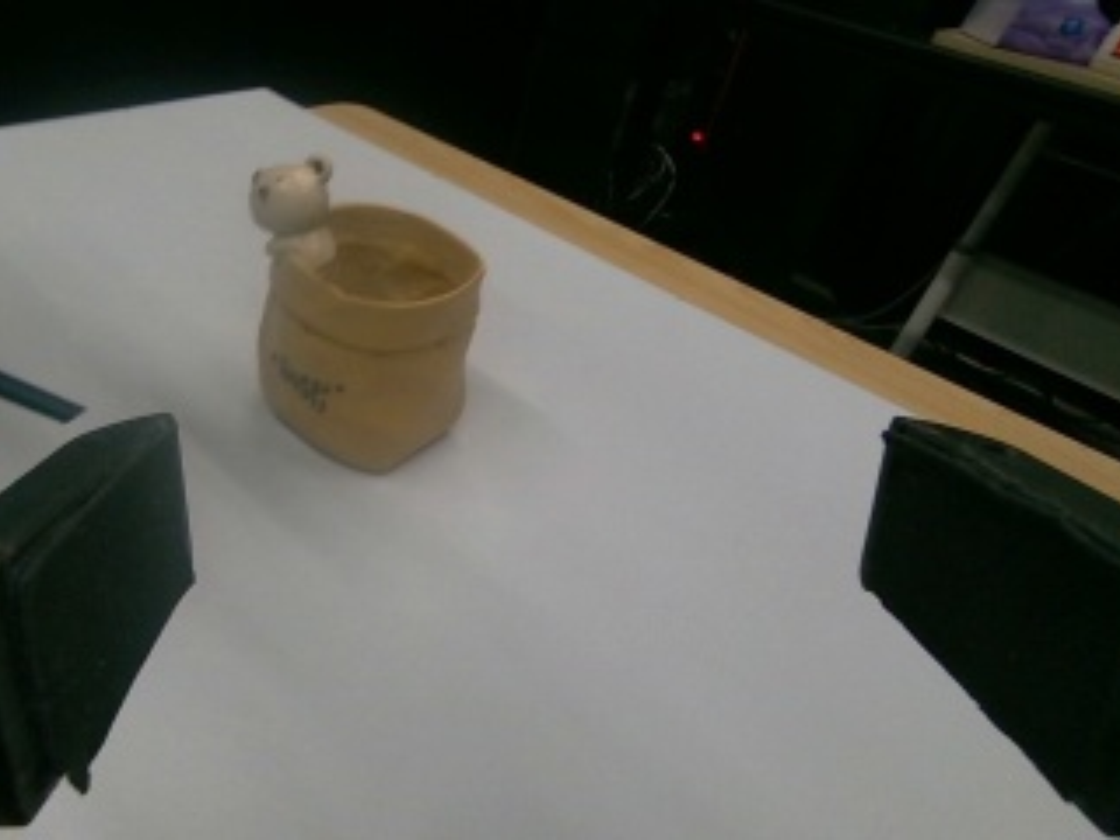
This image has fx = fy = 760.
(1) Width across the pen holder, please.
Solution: 7.4 cm
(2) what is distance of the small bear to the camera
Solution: 25.2 cm
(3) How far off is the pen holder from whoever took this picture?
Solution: 24.9 cm
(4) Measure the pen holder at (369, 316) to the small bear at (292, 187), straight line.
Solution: 5.1 cm
